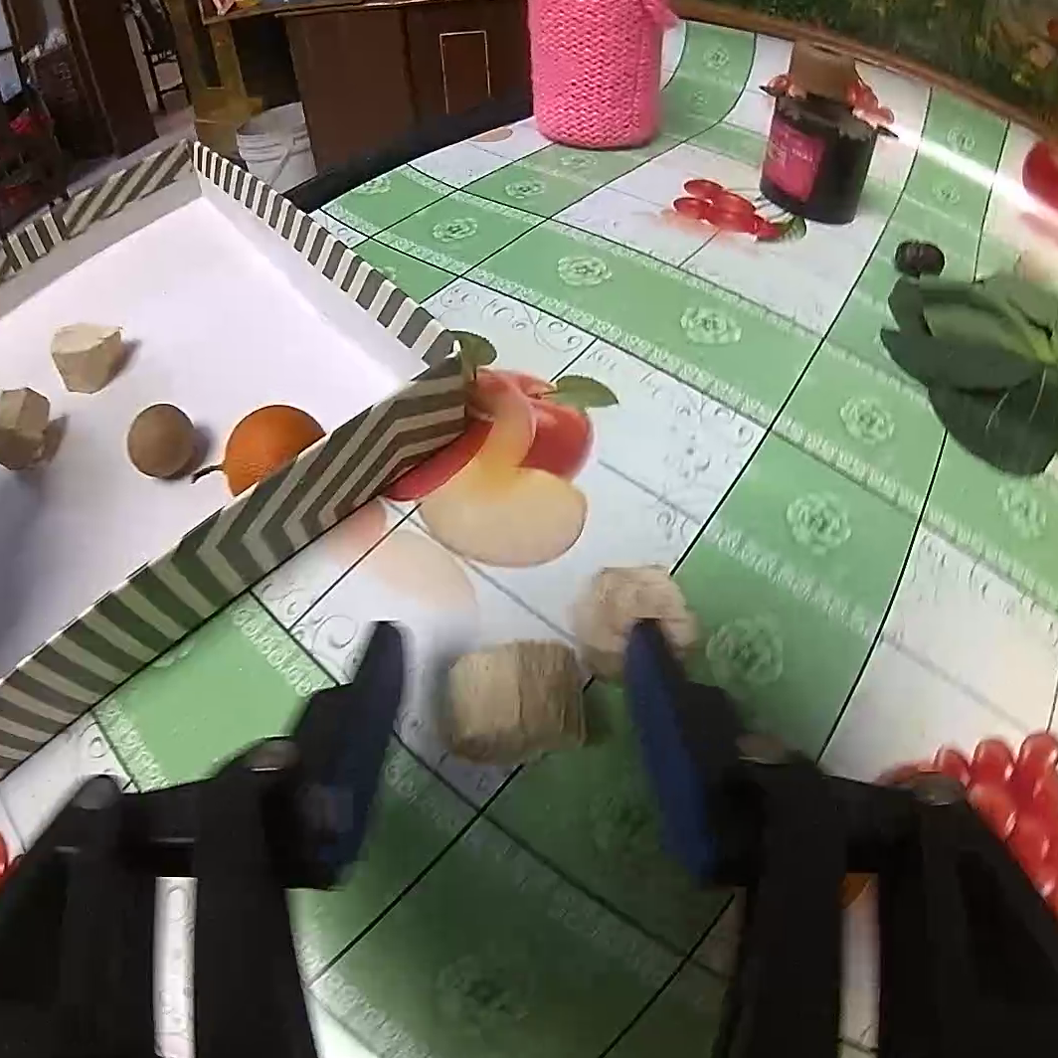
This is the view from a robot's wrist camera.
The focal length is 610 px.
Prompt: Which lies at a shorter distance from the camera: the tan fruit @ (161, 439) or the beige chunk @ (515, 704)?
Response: beige chunk

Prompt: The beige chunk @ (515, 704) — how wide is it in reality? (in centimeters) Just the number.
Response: 2.7

